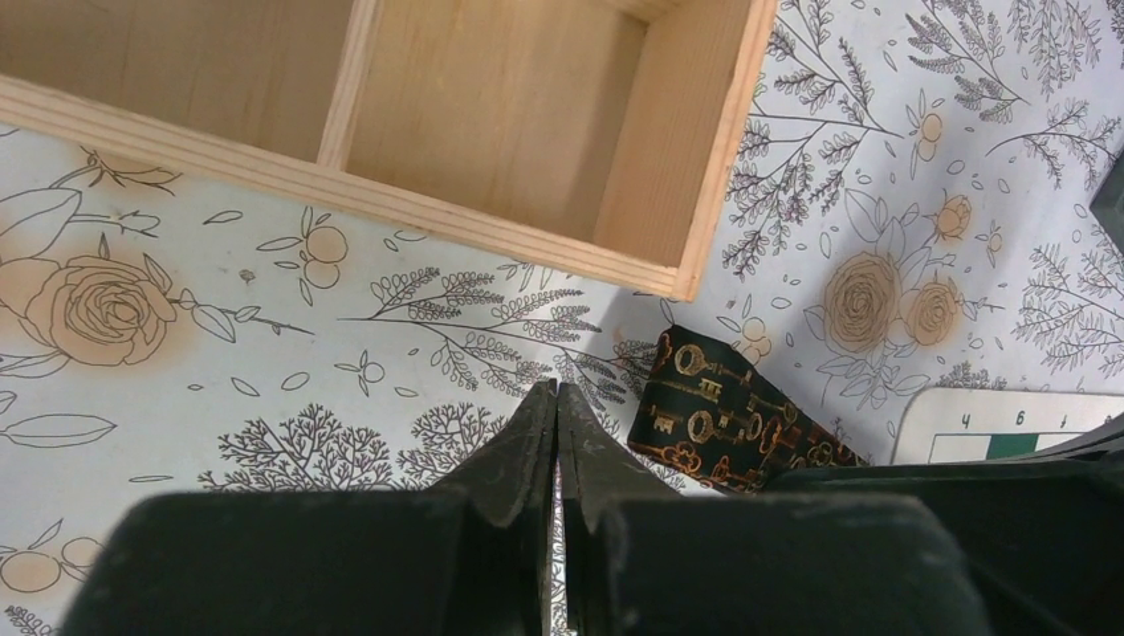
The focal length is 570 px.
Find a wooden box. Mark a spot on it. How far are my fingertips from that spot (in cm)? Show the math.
Where the fingertips would meet: at (556, 396), depth ≈ 14.9 cm
Wooden box: at (513, 125), depth ≈ 15.7 cm
Ahead = object depth - fingertip depth = 15.7 - 14.9 = 0.8 cm
Right of the fingertips ≈ -1.2 cm
Down from the fingertips ≈ -7.4 cm
Distance = √(ahead² + right² + down²) = √(0.8² + (-1.2)² + (-7.4)²) = 7.5 cm
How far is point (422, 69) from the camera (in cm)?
14.7
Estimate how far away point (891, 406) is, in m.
0.23
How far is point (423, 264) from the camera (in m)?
0.16
